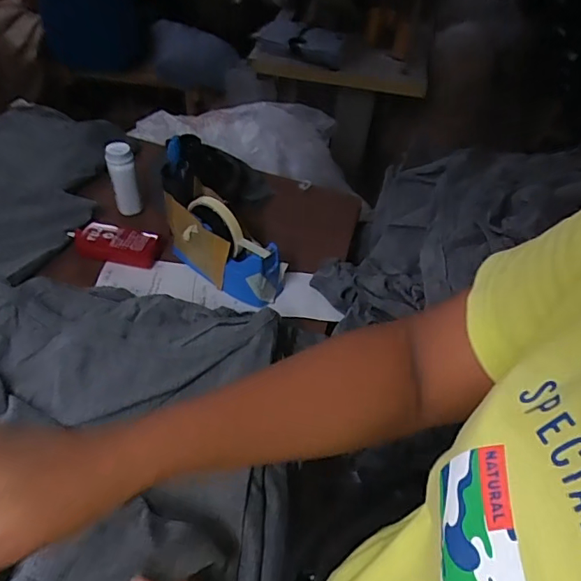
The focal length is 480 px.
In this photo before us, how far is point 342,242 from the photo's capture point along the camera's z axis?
2.559 feet

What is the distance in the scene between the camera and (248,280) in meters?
0.593

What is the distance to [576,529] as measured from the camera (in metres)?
0.161

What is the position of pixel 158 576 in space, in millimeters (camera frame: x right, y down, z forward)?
(-88, 192, 323)

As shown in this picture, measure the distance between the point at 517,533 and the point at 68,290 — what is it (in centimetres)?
48.3

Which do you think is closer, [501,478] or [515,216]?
[501,478]

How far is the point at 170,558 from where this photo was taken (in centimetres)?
33.3

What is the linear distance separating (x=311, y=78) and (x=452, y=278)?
2.975 ft

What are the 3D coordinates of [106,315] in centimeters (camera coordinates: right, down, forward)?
(-18.8, 2.5, 49.2)

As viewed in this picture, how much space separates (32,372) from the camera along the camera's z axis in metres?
0.433

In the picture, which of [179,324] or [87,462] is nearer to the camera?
[87,462]

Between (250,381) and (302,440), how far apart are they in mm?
51

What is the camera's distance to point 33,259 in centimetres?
60.5

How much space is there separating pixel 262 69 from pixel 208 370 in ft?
3.508

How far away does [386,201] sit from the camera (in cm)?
78.3

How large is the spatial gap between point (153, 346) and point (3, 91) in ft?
5.704

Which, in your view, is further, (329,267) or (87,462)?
(329,267)

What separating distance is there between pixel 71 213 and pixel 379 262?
1.381 feet

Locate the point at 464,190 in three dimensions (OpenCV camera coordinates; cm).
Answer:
(24.9, -14.2, 68.6)

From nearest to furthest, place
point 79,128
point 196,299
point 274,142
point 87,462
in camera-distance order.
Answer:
point 87,462 → point 196,299 → point 79,128 → point 274,142

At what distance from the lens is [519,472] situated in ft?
0.609

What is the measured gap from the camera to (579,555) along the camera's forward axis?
0.156 metres

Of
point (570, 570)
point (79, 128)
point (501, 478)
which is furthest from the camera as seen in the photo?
point (79, 128)
